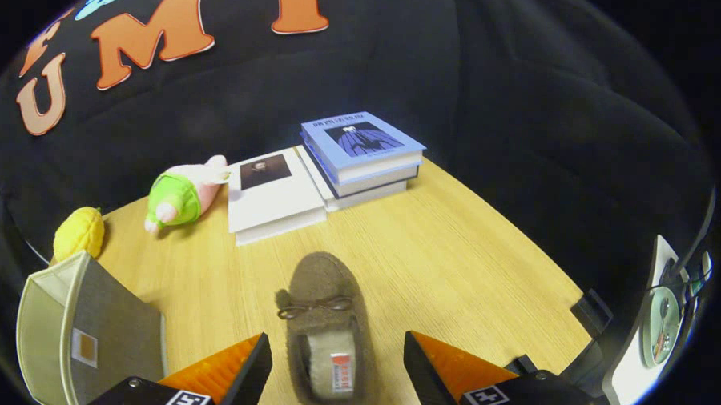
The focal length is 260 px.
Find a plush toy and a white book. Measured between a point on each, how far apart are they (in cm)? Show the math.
Plush toy: pixel (185, 189), depth ≈ 40.2 cm
White book: pixel (277, 205), depth ≈ 42.9 cm
Difference in the image plane ≈ 17.0 cm
Depth difference = 42.9 − 40.2 = 2.7 cm
Total distance = √(difference in the image plane² + depth difference²) = √(17.0² + 2.7²) = 17.2 cm
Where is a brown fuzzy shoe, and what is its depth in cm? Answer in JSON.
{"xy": [334, 374], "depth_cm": 20.2}
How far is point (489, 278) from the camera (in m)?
0.31
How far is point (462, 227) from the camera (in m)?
0.40
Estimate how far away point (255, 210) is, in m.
0.43
